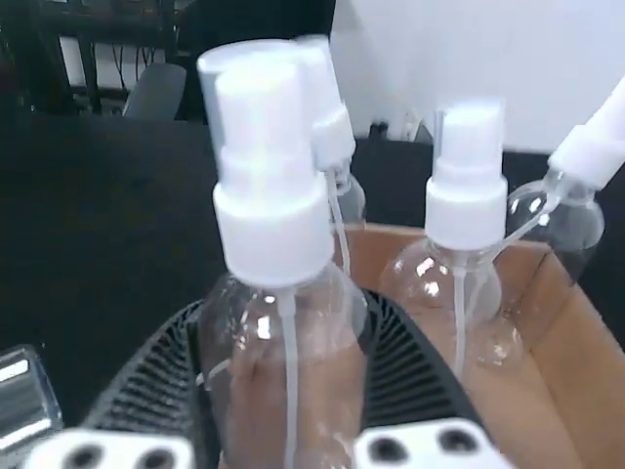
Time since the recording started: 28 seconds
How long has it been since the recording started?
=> 28 seconds
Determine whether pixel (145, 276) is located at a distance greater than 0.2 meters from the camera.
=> Yes.
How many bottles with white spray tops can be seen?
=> Four bottles with white spray tops can be seen.
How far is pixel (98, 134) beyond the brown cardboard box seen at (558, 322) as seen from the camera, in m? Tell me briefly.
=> The gap is 0.156 meters.
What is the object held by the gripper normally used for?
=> It is normally used for spraying liquid as a fine mist.
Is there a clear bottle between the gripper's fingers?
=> Yes, there is.
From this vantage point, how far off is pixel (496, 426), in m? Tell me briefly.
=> Estimated at 0.209 meters.
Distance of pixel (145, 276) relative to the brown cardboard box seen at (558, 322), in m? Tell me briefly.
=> Roughly 0.224 meters in a straight line.
